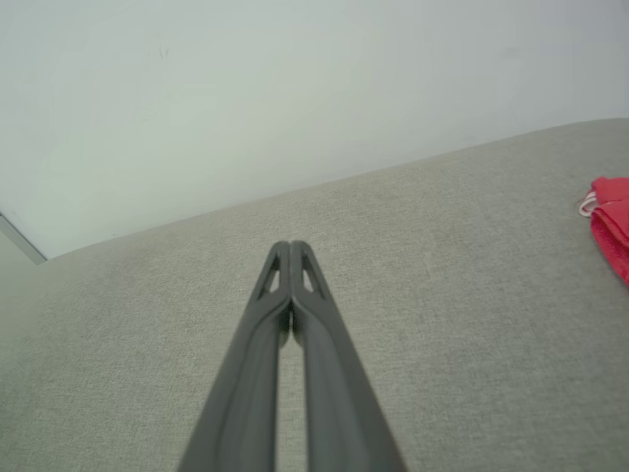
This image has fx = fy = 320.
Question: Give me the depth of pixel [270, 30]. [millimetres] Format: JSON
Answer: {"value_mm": 518}

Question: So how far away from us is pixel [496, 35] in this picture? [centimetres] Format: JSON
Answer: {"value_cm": 50.5}

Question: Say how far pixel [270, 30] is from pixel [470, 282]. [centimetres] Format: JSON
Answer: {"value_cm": 49.4}

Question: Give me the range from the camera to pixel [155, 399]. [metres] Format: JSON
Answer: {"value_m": 0.252}

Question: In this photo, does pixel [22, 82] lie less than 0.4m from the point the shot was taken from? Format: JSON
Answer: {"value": false}

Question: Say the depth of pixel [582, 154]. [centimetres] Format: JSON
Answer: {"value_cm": 35.9}

